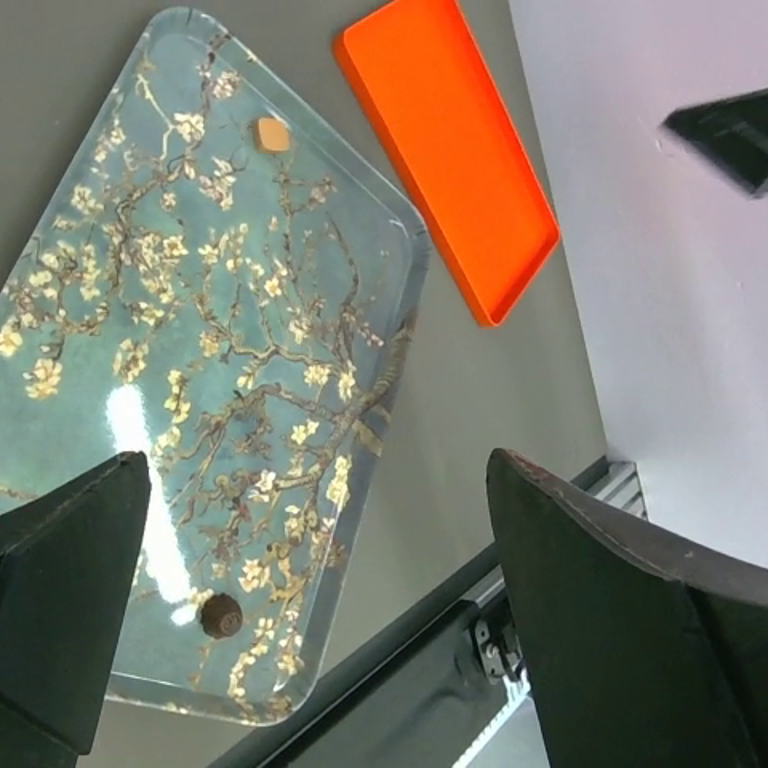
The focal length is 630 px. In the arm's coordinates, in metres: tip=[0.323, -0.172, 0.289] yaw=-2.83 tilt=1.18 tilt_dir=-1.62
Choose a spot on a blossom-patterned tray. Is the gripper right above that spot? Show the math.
Blossom-patterned tray: at (202, 312)
Where the gripper would land: (20, 483)
Offset right in the picture ≈ 0.111 m
Offset up in the picture ≈ 0.120 m
Picture right, in the arm's axes = (cos(yaw), sin(yaw)) = (cos(-2.83), sin(-2.83)) = (-0.952, -0.307)
Picture up, in the arm's axes = (-sin(yaw), cos(yaw)) = (0.307, -0.952)
Move = offset right * picture right + offset up * picture up = 0.111 * (-0.952, -0.307) + 0.120 * (0.307, -0.952) = (-0.069, -0.148) m
New position = tip + move = (0.323, -0.172) + (-0.069, -0.148) = (0.254, -0.320) m
Length of the move = sqrt((-0.069)^2 + (-0.148)^2) = 0.163 m
Lined up (within 0.02 m)? 0.163 >= 0.02, so no
